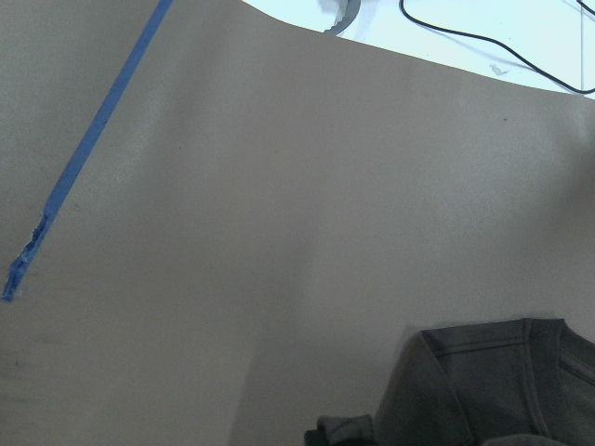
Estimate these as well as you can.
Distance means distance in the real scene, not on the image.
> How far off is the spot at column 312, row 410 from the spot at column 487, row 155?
roughly 21.1 cm
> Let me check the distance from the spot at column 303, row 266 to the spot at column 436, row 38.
roughly 36.1 cm
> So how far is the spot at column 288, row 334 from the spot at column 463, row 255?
roughly 12.3 cm
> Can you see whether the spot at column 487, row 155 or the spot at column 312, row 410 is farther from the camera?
the spot at column 487, row 155
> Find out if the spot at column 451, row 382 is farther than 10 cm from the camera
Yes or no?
yes
